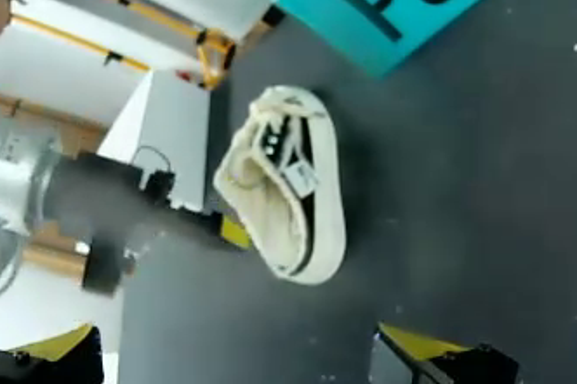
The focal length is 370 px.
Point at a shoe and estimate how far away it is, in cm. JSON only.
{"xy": [278, 172], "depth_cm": 35.4}
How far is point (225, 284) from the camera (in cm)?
51.9
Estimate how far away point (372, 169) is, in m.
0.356
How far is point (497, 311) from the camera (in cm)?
21.0
